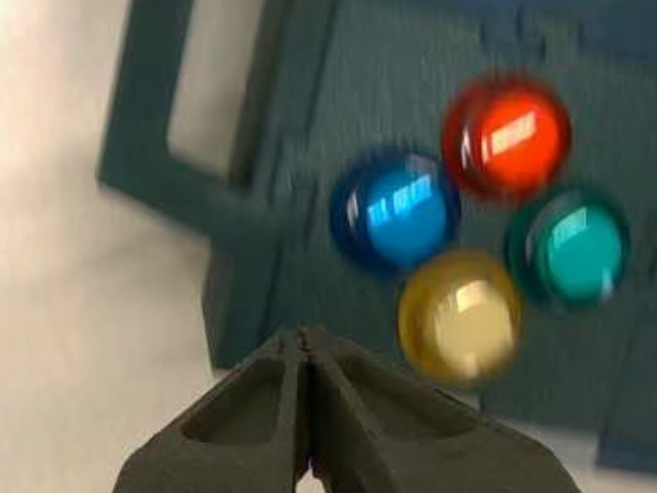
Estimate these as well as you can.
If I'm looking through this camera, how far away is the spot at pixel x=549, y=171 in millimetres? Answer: 193mm
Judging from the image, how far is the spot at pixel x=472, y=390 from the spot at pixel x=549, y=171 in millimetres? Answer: 62mm
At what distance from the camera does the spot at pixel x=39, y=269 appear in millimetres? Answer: 258mm
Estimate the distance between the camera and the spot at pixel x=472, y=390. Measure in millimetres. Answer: 202mm
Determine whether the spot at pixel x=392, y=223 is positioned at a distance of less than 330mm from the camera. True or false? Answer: true
